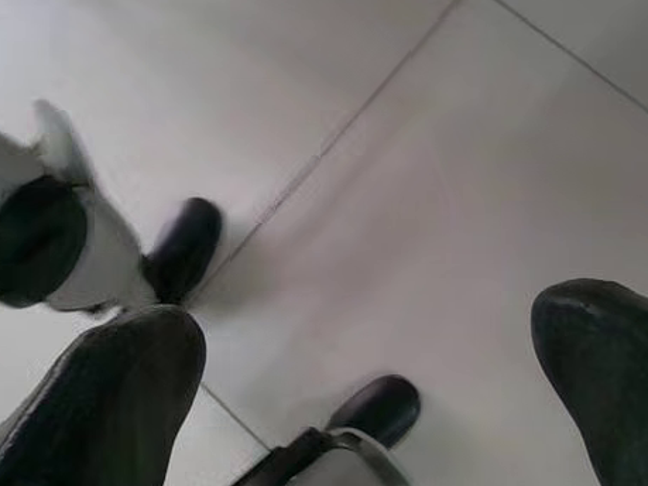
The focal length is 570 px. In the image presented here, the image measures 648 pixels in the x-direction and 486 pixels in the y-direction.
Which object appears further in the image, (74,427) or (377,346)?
(377,346)

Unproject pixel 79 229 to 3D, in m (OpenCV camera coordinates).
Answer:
(-0.151, -0.008, 0.349)

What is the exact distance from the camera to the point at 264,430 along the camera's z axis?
64.0 centimetres

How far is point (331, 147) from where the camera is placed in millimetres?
674

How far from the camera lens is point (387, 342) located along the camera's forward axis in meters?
0.638

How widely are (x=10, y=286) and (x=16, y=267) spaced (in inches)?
0.42

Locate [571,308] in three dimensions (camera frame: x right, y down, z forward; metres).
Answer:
(0.039, 0.010, 0.090)

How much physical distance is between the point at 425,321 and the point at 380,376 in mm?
80

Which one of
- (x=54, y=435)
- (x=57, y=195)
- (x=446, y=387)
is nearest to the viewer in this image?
(x=54, y=435)

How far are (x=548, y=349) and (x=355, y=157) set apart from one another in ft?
1.911

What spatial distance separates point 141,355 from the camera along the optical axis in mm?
79

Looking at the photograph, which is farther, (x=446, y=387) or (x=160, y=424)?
(x=446, y=387)

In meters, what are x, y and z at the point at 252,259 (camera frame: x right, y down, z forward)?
(-0.085, 0.019, 0.669)

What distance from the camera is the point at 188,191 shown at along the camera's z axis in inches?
27.15

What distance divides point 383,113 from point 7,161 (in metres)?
0.456

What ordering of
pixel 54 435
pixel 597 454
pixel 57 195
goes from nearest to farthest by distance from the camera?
pixel 54 435
pixel 597 454
pixel 57 195

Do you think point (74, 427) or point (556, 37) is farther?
point (556, 37)

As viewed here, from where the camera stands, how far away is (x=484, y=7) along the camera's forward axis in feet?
2.200

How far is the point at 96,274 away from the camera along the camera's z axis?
394mm

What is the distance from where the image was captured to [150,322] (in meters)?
0.088

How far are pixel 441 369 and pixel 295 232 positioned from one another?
8.92 inches

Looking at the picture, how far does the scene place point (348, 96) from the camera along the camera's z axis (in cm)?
67.8

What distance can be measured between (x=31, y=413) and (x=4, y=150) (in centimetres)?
26.9
